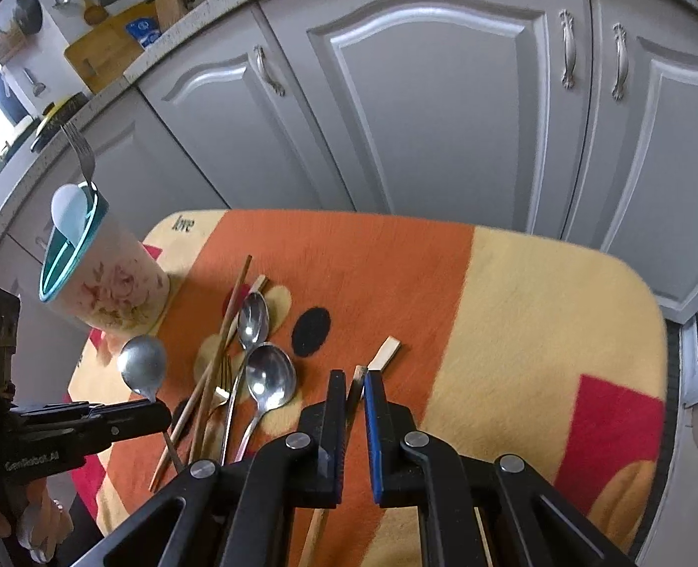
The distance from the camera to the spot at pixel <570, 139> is 12 inches.
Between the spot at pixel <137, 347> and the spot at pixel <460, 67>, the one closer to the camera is the spot at pixel <137, 347>.
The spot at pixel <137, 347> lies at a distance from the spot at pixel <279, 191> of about 25 inches.
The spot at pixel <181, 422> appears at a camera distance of 8 inches.
